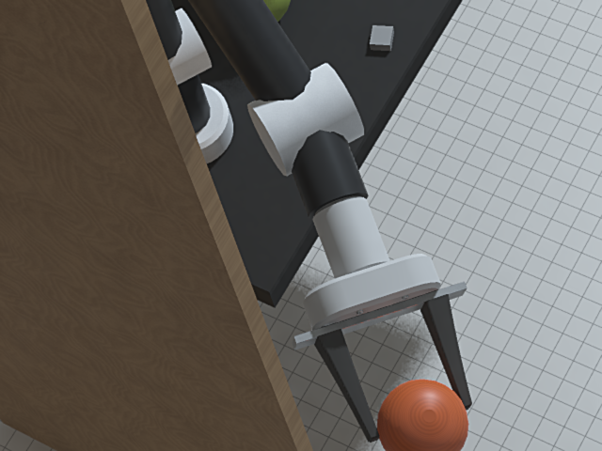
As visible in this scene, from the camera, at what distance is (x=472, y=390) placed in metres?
2.479

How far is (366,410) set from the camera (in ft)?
4.213

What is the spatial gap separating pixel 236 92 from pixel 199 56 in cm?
15.9

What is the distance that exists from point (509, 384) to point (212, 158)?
84.9 centimetres

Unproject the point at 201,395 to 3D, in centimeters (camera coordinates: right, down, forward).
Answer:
(-10.2, 17.4, 191.1)

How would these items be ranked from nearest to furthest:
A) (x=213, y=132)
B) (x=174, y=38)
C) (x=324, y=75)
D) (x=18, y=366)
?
(x=324, y=75) → (x=174, y=38) → (x=213, y=132) → (x=18, y=366)

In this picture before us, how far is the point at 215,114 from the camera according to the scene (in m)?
1.748

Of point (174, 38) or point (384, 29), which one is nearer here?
point (174, 38)

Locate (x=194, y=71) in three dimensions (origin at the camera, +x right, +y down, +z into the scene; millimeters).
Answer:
(-95, -136, 1654)

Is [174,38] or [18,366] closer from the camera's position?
[174,38]

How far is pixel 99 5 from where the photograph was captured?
1235 millimetres

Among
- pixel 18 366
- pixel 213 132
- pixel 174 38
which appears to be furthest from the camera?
pixel 18 366

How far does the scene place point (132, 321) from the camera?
1.818 meters

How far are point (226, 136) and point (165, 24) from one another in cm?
18.5

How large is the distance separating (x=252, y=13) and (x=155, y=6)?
10.52 inches

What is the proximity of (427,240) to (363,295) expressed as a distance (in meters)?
1.314

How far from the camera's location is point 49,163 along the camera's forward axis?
1553 mm

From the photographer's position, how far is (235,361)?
5.745ft

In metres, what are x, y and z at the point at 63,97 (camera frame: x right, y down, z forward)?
(-0.179, -0.097, 1.409)

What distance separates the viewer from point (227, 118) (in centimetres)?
174.8

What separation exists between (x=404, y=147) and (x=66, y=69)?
4.438 feet

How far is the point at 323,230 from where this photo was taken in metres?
1.321

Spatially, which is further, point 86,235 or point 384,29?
point 384,29
